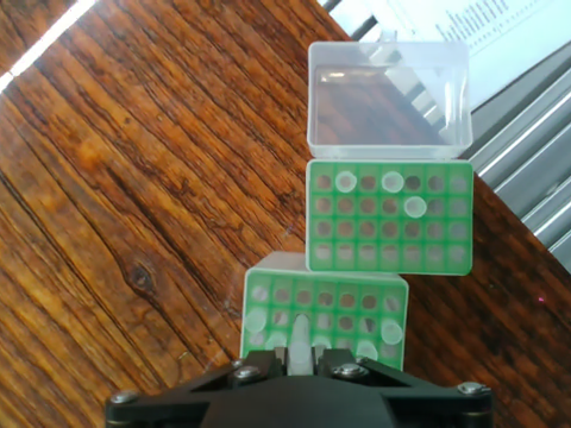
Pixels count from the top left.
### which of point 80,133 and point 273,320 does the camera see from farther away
Point 80,133 is the farther one.

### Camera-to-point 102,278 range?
The depth is 561 millimeters.

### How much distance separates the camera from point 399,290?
Around 408 millimeters.

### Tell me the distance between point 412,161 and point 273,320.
Around 162 millimeters, point to point.

